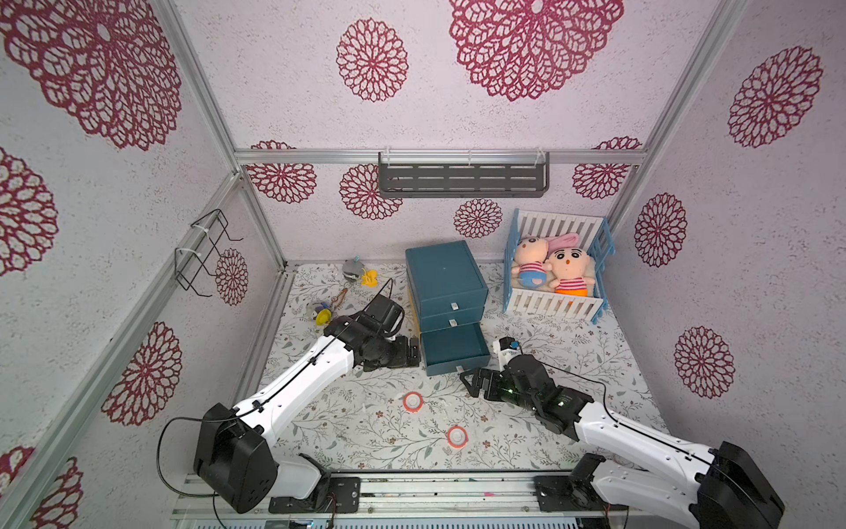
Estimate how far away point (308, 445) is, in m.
0.832
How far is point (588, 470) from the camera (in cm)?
66.4
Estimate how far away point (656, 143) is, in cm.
90.8
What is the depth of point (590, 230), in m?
1.116
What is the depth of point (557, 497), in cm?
74.4
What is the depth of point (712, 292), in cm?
76.8
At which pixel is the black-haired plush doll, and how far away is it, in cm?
(567, 262), 102.4 cm
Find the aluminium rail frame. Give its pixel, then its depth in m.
(475, 501), 0.749 m
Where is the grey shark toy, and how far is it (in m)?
(352, 270), 1.146 m
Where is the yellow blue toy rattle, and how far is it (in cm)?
(338, 303), 111.7 cm
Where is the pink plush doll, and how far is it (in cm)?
(531, 254), 107.4 cm
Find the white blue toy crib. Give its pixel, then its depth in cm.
(555, 264), 104.3 cm
